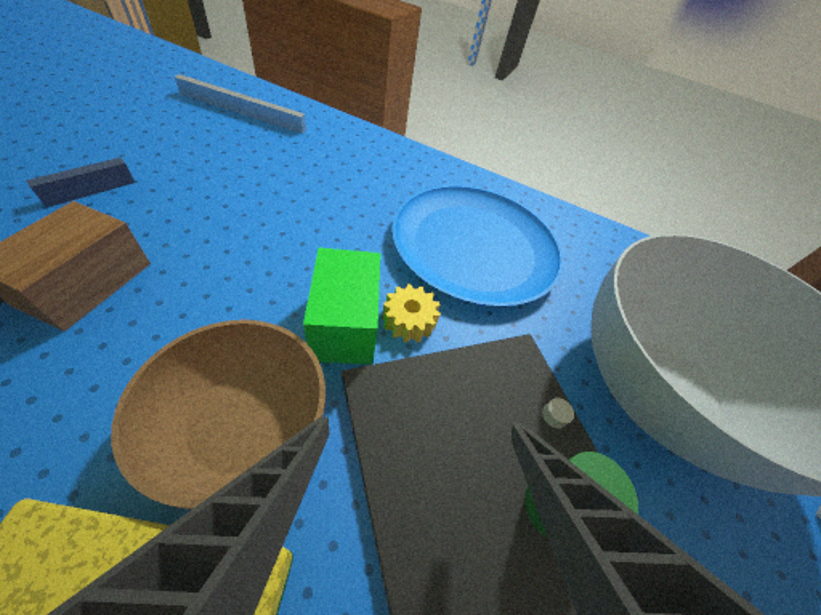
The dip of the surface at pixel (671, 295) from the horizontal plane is 54°.
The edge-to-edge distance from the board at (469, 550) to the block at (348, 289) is 0.004 m.
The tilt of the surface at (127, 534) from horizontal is 0°.
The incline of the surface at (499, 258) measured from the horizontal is 0°.
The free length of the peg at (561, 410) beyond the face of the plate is 0.009 m.
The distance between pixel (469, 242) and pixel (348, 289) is 0.142 m.
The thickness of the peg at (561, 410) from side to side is 0.015 m.
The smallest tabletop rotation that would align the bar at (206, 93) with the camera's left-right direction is 19°.
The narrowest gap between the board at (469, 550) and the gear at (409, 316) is 0.014 m.
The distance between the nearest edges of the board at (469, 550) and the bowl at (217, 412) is 0.017 m.
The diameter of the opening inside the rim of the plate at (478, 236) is 0.143 m.
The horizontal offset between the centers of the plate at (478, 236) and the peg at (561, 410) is 0.157 m.
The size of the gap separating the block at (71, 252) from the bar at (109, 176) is 0.062 m.
